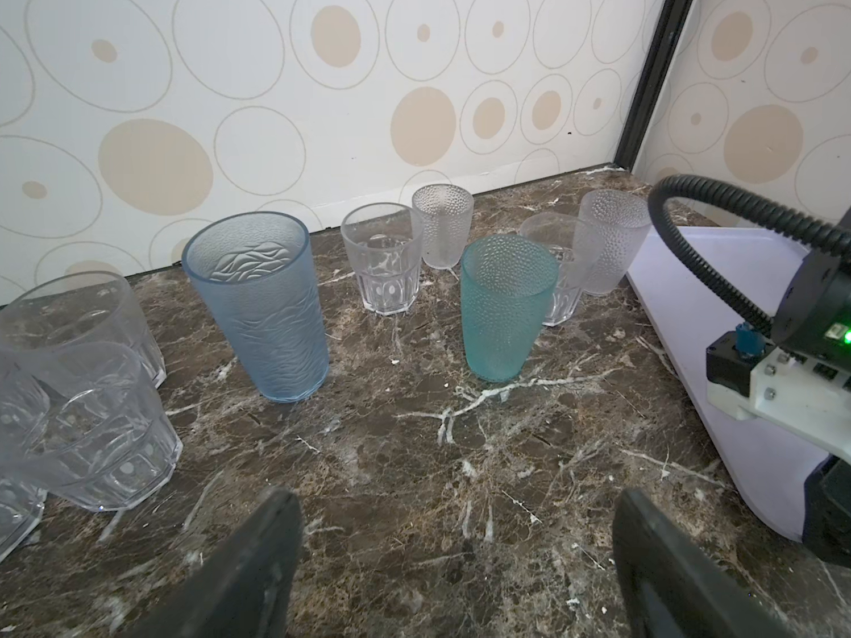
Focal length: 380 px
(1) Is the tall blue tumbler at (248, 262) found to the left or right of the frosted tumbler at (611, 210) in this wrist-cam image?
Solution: left
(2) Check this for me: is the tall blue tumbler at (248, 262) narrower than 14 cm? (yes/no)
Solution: yes
